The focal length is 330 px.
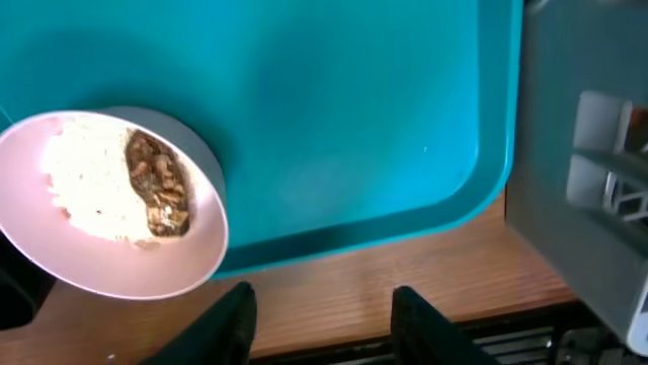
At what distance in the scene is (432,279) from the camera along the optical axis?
0.900ft

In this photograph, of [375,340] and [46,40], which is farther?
[375,340]

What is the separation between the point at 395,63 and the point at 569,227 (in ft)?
0.430

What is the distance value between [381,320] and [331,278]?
7.2 cm

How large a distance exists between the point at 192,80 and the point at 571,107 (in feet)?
0.637

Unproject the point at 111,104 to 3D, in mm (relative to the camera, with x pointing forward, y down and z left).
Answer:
(189, -45, 124)

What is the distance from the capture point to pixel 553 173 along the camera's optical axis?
17.8 cm

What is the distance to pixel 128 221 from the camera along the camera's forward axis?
0.210 meters

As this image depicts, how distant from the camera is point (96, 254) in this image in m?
0.210

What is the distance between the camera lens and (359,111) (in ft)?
0.646

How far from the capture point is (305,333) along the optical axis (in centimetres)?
30.3

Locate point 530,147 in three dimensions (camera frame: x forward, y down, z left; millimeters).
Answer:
(193, -21, -121)

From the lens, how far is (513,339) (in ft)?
0.957

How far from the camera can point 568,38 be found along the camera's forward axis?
144mm

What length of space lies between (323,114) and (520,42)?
4.45 inches

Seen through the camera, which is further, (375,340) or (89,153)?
(375,340)

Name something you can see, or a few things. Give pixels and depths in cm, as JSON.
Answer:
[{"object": "small pink bowl", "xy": [72, 260], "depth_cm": 19.9}, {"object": "brown scrap", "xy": [158, 184], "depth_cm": 17.9}]

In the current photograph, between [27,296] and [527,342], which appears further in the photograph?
[527,342]
